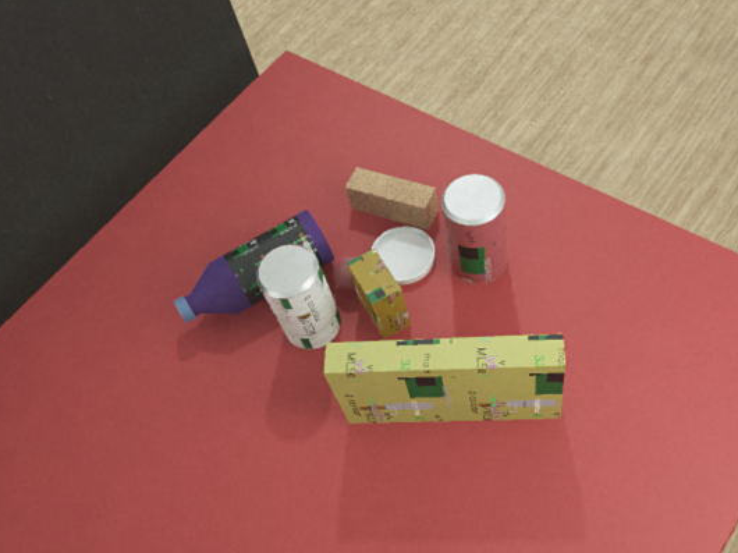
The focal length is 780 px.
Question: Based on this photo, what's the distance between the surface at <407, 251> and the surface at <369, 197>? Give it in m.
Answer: 0.080 m.

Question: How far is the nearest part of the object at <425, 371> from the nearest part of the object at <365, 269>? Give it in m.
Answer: 0.068 m.

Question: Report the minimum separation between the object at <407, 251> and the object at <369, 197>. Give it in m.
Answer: 0.009 m.

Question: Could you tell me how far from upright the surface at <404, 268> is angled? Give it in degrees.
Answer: 90 deg.

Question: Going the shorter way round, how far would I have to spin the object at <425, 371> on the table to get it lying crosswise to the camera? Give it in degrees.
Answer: 3 deg.

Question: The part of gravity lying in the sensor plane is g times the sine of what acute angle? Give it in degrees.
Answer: 34 deg.

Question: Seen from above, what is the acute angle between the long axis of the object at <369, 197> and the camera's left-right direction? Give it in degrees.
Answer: 25 deg.

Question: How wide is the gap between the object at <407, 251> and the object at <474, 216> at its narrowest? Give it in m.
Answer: 0.018 m.

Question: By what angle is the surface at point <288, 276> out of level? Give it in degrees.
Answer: 0 deg.

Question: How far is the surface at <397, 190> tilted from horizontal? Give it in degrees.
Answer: 0 deg.

